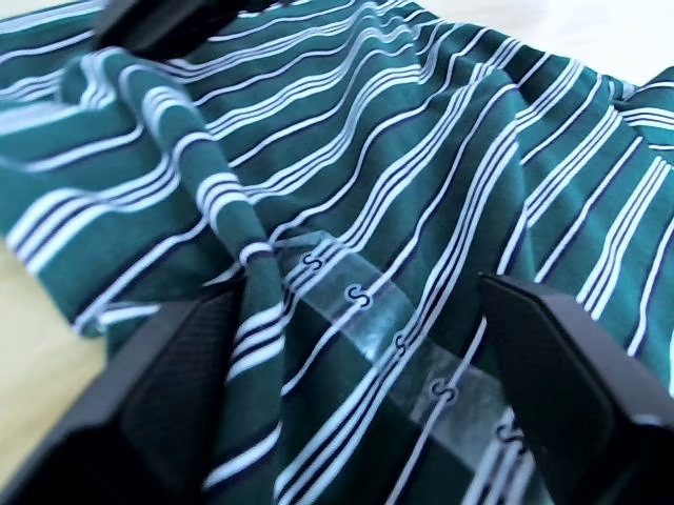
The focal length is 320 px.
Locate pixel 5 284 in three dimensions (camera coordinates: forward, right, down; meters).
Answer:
(0.100, -0.107, 0.005)

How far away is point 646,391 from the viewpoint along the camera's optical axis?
0.050 meters

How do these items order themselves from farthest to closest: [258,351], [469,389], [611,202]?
[611,202], [469,389], [258,351]

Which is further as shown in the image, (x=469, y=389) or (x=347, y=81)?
(x=347, y=81)

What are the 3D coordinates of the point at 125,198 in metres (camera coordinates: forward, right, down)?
(0.102, -0.070, -0.023)

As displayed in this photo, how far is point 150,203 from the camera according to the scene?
0.101 m

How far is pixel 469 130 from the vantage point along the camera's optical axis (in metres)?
0.140

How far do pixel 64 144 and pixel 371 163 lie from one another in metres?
0.110

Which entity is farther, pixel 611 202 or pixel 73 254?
pixel 611 202

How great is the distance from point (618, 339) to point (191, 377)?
125 mm

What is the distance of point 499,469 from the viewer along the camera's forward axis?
8.8 cm

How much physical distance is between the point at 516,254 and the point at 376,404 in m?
0.067

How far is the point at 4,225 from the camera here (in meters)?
0.088

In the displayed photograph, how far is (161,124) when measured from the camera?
0.111m

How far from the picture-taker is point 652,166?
0.496ft

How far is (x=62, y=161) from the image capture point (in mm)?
106

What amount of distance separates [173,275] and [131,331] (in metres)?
0.017

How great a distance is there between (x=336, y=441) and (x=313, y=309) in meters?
0.038

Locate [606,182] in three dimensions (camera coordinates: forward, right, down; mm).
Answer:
(143, 118, -39)

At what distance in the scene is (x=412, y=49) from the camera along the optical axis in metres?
0.184

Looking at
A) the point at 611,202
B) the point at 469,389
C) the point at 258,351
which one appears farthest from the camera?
the point at 611,202

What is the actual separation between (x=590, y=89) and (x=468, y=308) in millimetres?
160

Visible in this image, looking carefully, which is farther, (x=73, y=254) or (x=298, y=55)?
(x=298, y=55)
